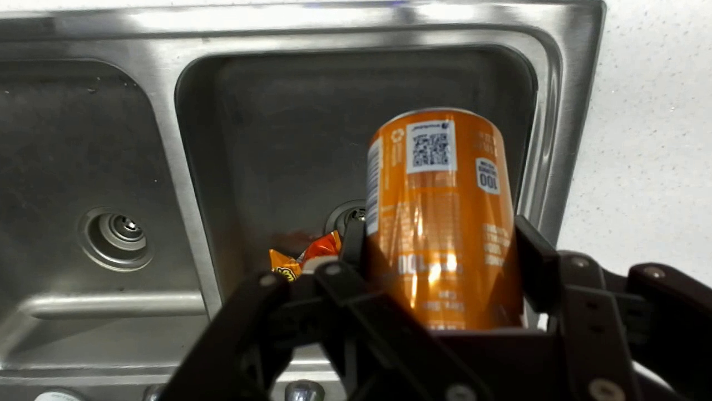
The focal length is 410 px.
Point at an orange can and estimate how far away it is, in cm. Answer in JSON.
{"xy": [441, 245], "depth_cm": 13.0}
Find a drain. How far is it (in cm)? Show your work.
Pixel: (112, 237)
Endpoints: (100, 265), (130, 217)
Size in pixels = √((130 - 100)² + (265 - 217)²) = 57 px
True size ≈ 9.2 cm
Depth = focal length × true size / size in pixels = 410 × 9.2 / 57 = 66.2 cm
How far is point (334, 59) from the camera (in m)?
0.486
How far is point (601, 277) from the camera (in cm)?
11.2
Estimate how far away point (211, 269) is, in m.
0.494
